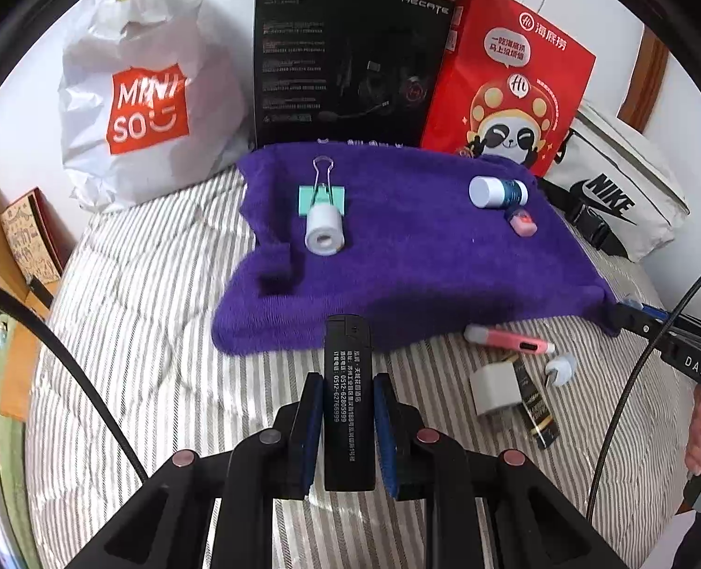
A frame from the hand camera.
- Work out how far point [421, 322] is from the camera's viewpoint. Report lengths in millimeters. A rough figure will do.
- approximately 178 mm
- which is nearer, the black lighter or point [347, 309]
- the black lighter
